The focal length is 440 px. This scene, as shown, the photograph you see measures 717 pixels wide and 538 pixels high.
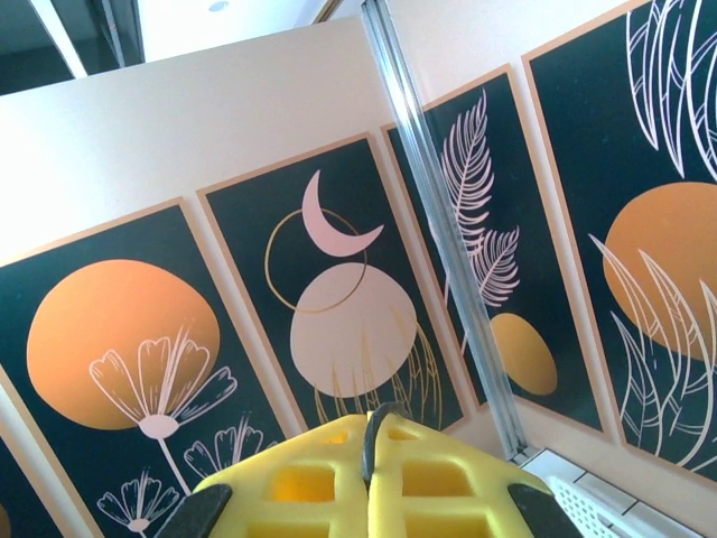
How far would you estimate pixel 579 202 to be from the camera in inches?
23.58

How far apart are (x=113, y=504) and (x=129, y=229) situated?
427 mm

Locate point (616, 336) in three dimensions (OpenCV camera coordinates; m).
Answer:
(0.376, 0.092, 0.639)

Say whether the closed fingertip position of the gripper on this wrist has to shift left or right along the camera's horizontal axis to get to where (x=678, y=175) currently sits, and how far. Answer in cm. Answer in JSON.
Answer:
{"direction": "right", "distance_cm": 34.5}

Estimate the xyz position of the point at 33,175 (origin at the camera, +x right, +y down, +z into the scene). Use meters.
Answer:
(-0.451, -0.136, 0.607)

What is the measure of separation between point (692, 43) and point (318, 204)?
1.776 ft

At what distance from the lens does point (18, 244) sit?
0.606m

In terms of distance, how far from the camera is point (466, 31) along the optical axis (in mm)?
647

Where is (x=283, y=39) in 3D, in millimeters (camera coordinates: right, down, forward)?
(-125, -393, 739)

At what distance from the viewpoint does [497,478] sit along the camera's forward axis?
0.064 meters

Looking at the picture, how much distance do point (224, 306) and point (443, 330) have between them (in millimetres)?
437

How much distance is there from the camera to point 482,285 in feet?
2.884

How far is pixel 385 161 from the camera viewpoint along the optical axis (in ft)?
2.716

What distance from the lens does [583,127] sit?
548 millimetres

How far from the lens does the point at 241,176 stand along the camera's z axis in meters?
0.725

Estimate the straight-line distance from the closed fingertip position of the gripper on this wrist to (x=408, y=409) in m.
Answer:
0.835

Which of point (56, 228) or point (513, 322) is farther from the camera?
point (513, 322)

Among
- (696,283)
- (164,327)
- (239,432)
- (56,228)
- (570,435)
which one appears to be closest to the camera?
(696,283)

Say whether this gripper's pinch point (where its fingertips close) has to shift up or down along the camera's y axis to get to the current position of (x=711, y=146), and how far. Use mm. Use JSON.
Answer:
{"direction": "up", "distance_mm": 161}

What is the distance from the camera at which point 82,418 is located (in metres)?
0.654

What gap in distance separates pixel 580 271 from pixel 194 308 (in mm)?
596

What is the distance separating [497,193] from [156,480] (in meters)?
0.723

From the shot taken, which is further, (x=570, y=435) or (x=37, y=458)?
(x=570, y=435)

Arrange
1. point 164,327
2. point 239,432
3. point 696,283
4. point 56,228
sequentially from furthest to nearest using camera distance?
point 239,432 > point 164,327 > point 56,228 > point 696,283

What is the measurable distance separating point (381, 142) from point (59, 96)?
0.506m

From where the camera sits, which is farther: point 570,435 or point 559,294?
point 570,435

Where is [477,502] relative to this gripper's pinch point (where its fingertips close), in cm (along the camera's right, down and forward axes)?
(1.4, -0.4, -3.4)
